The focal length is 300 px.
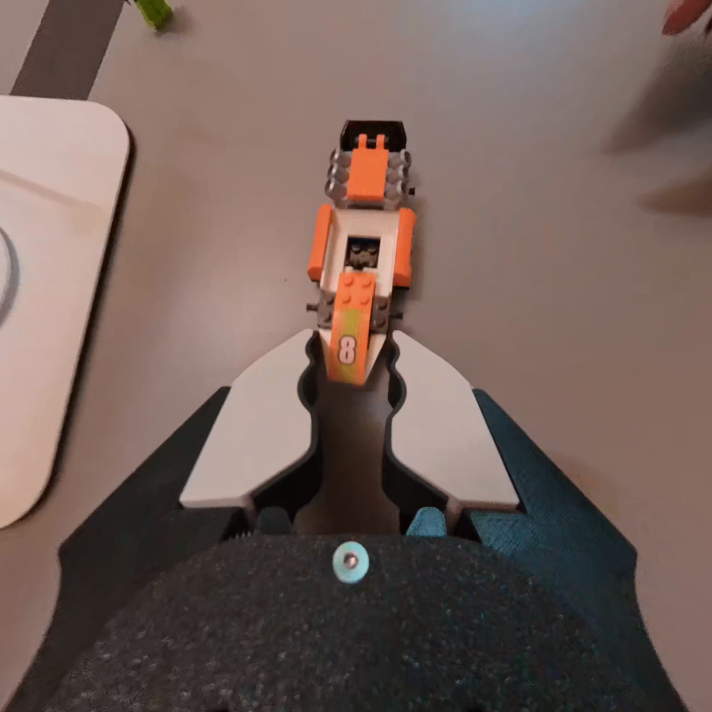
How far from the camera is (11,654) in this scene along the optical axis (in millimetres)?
135

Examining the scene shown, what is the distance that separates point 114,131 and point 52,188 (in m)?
0.046

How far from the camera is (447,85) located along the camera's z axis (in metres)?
0.166

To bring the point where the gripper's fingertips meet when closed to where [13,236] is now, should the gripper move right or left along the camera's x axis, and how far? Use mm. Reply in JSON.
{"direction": "left", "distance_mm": 181}

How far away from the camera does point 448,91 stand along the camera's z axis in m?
0.165

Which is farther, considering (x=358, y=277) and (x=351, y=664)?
(x=358, y=277)

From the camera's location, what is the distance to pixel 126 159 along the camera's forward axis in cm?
16.3

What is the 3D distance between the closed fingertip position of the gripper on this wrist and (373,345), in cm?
1.6

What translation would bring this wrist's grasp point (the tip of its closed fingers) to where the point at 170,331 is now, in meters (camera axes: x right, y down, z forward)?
(-0.094, -0.003, 0.010)

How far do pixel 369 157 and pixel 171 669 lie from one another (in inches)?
6.42

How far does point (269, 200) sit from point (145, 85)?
0.346 ft

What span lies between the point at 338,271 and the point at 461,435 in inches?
3.58

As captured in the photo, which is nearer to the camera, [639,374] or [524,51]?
[639,374]

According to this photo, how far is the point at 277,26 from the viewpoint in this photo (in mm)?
175

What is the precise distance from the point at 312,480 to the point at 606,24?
278mm

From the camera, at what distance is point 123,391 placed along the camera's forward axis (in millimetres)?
150

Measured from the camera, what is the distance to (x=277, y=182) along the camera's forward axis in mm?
162

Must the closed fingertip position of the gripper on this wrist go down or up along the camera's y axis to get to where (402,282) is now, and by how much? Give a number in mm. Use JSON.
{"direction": "up", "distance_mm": 24}

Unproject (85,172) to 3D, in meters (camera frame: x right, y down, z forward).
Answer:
(-0.147, -0.100, 0.162)

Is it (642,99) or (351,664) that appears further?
(642,99)

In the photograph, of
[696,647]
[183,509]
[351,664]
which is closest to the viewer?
[351,664]

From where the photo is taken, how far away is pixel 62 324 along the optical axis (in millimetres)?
151

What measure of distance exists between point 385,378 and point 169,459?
0.096 m

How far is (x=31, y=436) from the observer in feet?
0.472

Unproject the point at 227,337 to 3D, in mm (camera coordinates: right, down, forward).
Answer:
(-65, -9, 152)

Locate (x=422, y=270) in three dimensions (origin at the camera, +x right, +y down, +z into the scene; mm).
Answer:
(34, -44, 152)

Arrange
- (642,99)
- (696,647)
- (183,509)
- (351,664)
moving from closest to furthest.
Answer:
(351,664)
(183,509)
(696,647)
(642,99)
